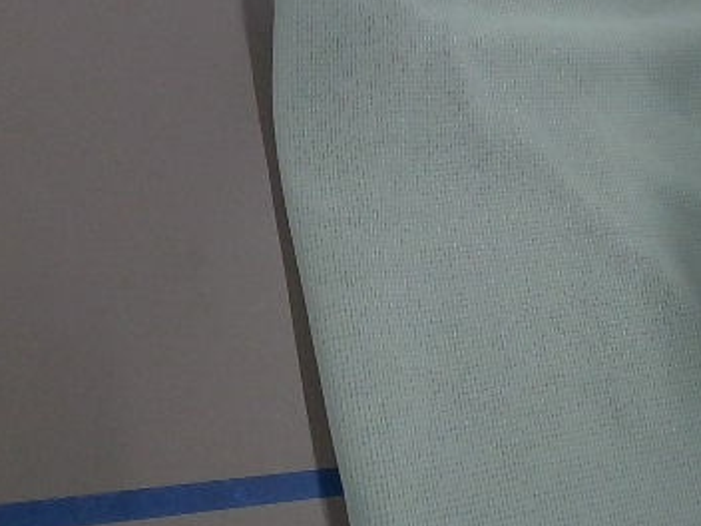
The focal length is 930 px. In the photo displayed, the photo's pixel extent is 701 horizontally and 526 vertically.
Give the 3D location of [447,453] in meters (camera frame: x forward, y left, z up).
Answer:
(0.339, -0.036, -0.070)

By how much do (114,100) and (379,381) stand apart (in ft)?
0.491

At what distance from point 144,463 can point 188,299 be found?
60mm

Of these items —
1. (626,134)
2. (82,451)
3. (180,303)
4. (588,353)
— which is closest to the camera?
(82,451)

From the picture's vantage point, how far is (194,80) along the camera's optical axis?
14.96 inches

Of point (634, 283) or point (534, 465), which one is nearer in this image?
point (534, 465)

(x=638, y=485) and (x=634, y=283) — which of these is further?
(x=634, y=283)

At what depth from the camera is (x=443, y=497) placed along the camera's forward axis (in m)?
0.332

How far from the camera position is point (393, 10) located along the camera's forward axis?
411 millimetres

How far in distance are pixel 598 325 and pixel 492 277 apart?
4.8 cm

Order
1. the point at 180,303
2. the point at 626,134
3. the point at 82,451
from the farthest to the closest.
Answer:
the point at 626,134
the point at 180,303
the point at 82,451

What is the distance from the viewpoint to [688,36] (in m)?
0.446

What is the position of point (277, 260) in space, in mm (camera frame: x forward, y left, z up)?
(358, 27, 1)

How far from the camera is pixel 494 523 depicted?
13.11 inches

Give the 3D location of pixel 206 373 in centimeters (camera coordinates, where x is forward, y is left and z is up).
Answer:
(33.6, 5.1, -3.9)

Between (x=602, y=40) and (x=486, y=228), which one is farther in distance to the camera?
(x=602, y=40)

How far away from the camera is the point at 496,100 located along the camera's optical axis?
1.333 ft

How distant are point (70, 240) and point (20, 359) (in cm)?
4.6

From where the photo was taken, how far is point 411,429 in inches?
13.37

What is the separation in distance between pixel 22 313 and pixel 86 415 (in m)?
0.042

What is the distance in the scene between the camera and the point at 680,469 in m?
0.356

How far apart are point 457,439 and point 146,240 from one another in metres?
0.136

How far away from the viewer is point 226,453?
327 mm
